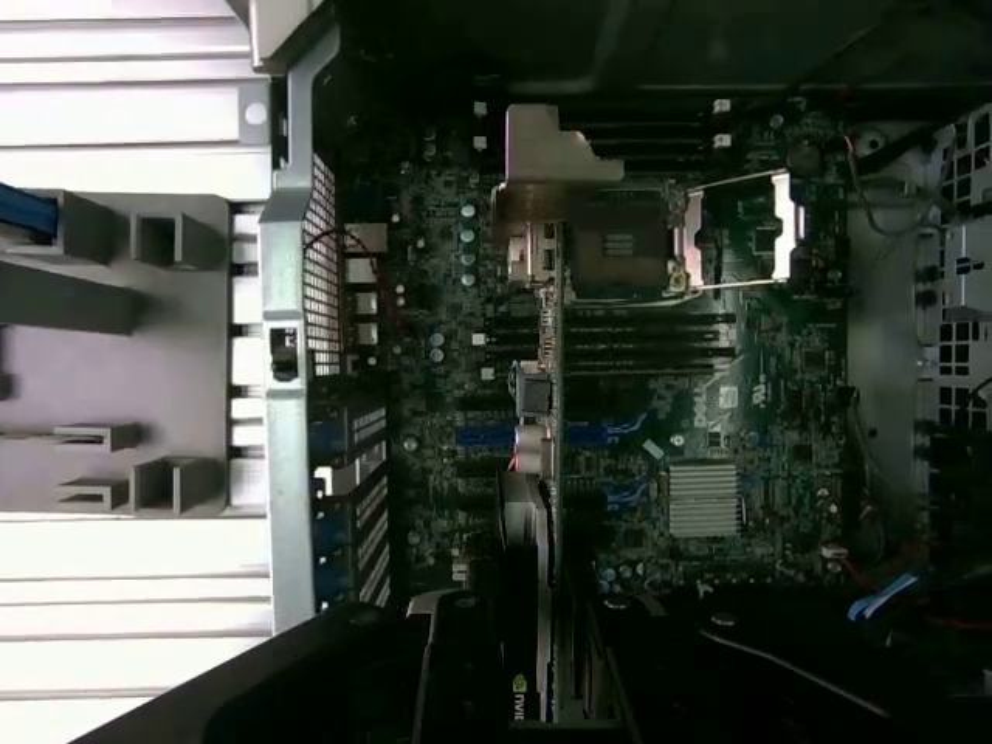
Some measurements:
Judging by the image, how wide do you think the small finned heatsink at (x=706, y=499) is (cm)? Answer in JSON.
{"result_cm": 4.4}
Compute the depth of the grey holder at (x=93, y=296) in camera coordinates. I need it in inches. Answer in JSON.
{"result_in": 14.0}
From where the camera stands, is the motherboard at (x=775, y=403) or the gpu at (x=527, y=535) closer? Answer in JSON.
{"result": "gpu"}
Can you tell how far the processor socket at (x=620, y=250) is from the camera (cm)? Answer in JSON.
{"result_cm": 37.5}
